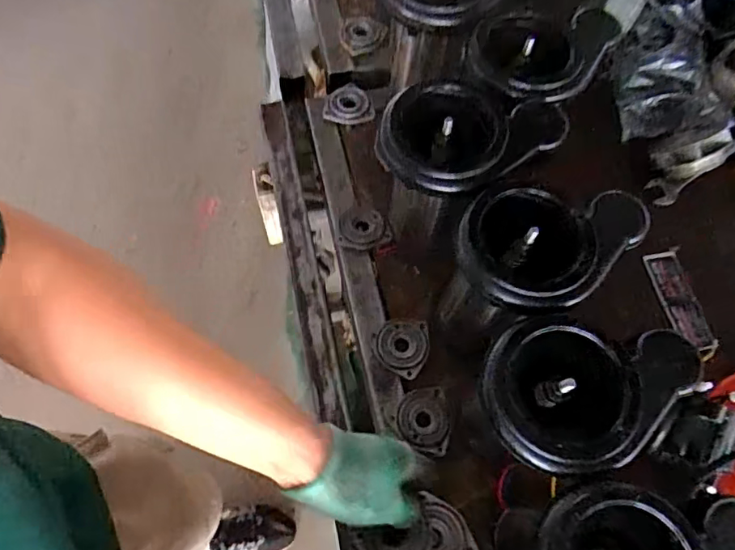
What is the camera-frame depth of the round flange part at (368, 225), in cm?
64.5
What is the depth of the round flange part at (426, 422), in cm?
55.2
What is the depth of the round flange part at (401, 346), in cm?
58.9
